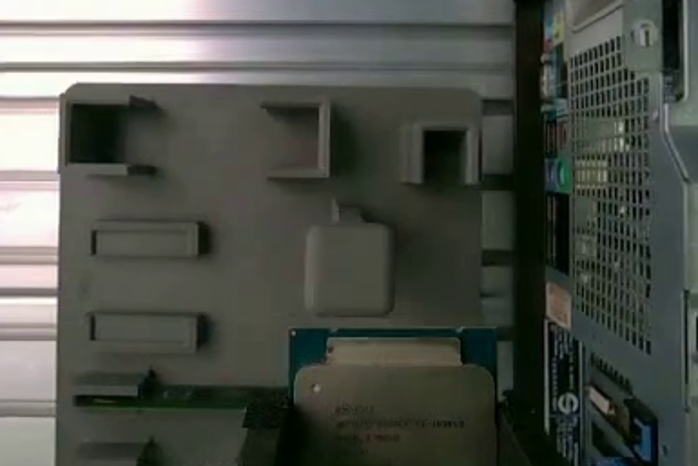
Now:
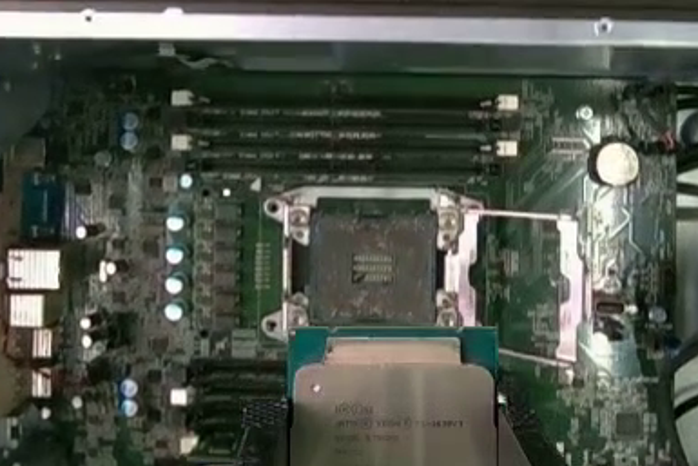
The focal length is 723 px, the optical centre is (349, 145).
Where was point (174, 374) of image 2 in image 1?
hidden
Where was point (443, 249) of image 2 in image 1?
out of view
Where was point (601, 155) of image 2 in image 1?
out of view
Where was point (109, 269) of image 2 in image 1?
hidden
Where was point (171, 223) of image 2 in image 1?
hidden
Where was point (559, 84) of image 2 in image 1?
out of view
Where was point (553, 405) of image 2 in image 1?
out of view
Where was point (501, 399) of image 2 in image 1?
on the gripper
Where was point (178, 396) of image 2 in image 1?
out of view
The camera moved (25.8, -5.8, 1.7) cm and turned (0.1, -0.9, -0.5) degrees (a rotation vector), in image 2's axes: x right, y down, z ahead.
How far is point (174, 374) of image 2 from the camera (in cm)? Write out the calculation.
Match in image 1: hidden, so can't triangulate
Depth ≈ 33.9 cm
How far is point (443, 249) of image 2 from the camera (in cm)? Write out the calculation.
Match in image 1: out of view, so can't triangulate
Depth ≈ 33.6 cm
